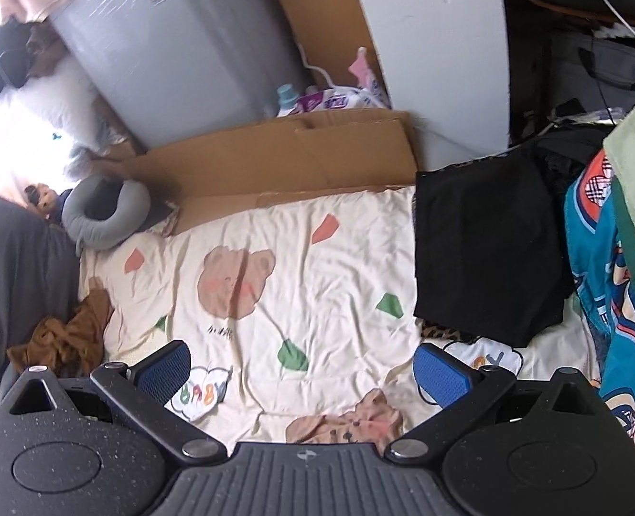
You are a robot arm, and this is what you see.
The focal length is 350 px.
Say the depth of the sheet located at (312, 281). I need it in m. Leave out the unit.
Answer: 0.736
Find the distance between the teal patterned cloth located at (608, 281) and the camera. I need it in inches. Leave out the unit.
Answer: 15.4
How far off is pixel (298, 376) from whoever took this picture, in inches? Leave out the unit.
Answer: 24.8
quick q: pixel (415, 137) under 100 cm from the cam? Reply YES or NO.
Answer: YES
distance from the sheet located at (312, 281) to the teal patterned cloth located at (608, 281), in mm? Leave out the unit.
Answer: 560
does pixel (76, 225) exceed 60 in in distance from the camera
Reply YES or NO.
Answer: NO
